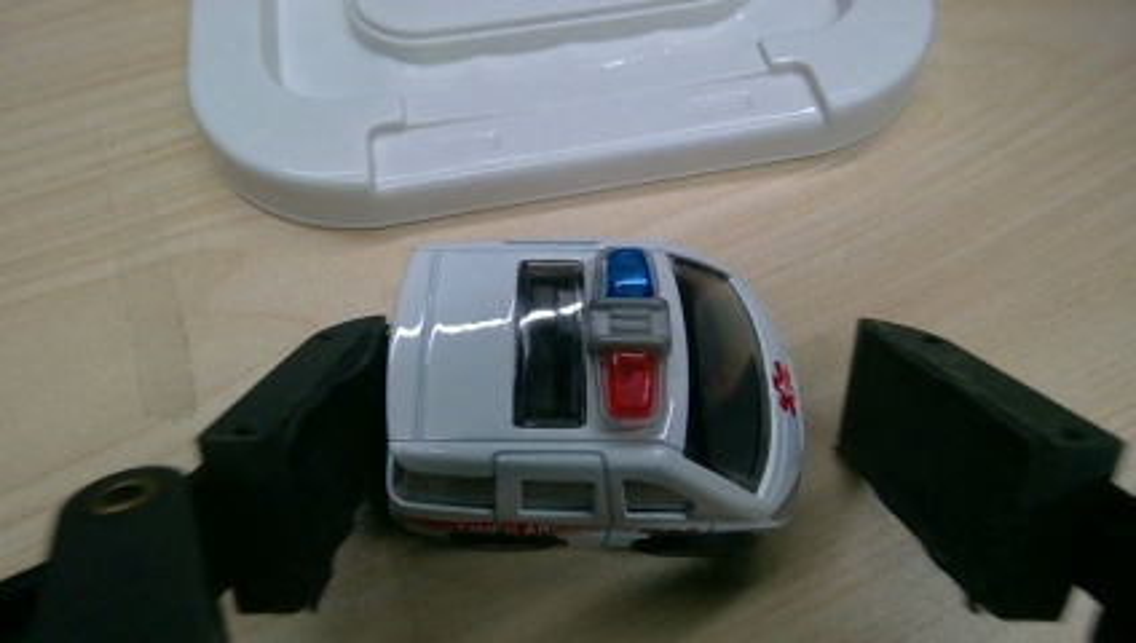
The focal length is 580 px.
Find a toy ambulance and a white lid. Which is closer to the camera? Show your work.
Toy ambulance: pixel (590, 403), depth ≈ 7.1 cm
White lid: pixel (563, 108), depth ≈ 12.2 cm
Depths: 7.1 < 12.2
Closer: toy ambulance
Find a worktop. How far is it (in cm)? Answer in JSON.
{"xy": [1019, 202], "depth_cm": 12.5}
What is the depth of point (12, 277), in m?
0.117
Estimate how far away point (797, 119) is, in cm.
12.2
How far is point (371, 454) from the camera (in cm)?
8.0
